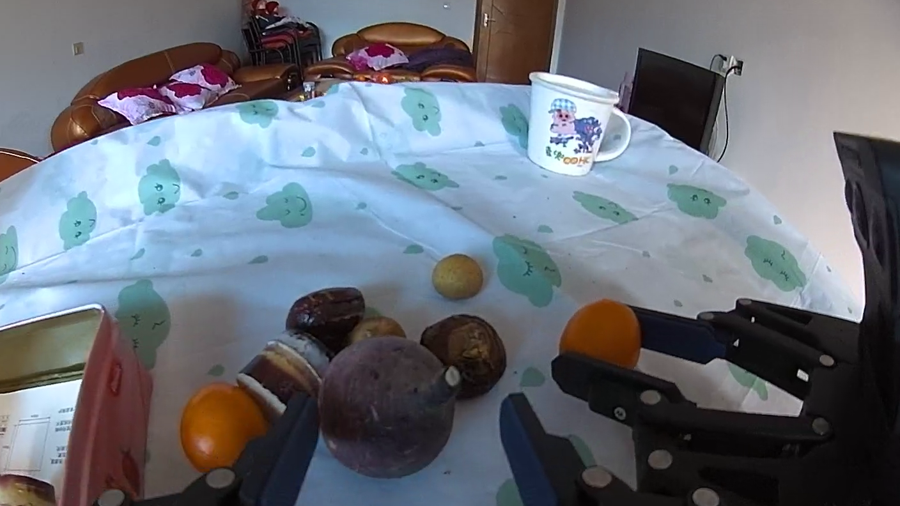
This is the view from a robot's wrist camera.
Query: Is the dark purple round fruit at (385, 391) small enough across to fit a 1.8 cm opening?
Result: no
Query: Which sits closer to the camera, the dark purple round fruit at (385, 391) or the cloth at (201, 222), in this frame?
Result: the dark purple round fruit
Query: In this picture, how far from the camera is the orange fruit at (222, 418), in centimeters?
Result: 12.2 cm
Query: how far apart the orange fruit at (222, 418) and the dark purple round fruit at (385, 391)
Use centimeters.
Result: 6.0 cm
